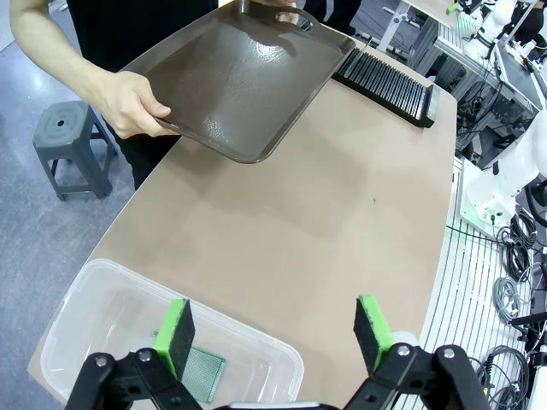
**whether the box seen at (94, 295) is farther from the viewer than the grey stool seen at (72, 141)**
No

**Is point (342, 178) in excess of 1.1 m from the lens?**
No

**Which is further off, point (89, 273) or point (502, 96)? Tell me briefly.**
Of point (89, 273) and point (502, 96), the more distant from the viewpoint is point (502, 96).

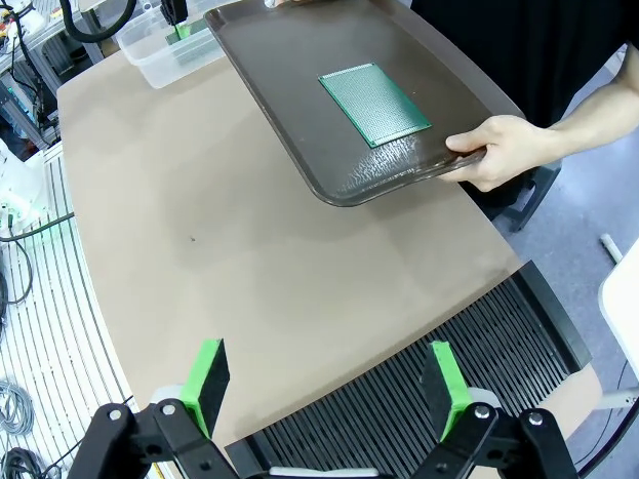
**Is the tray seen at (290, 83) in excess of 0.25 m from the lens?**
Yes

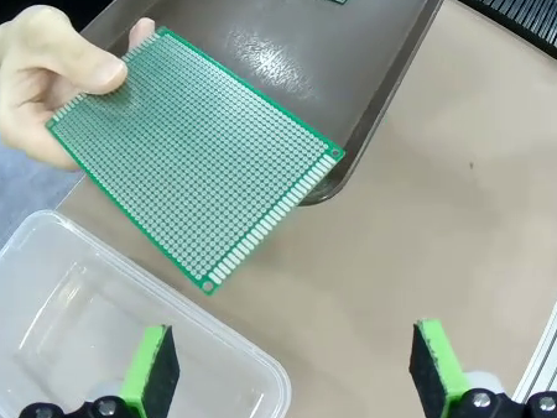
**Is point (208, 343) in excess of 0.2 m from the lens?**
Yes

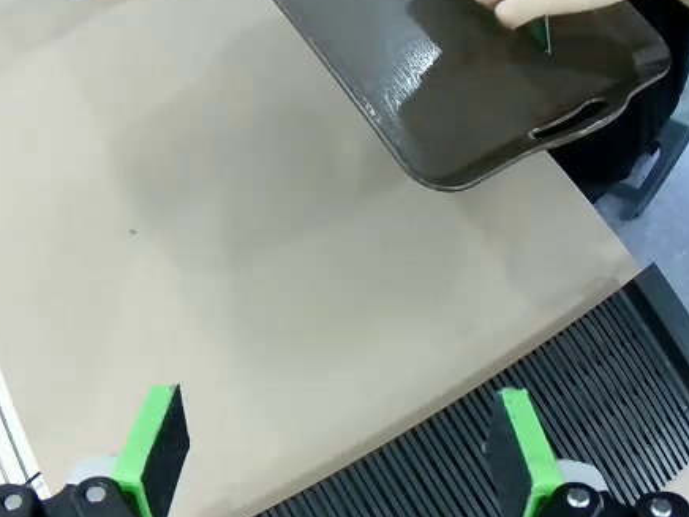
**Is point (534, 86) in excess of 0.7 m from the lens?**
No

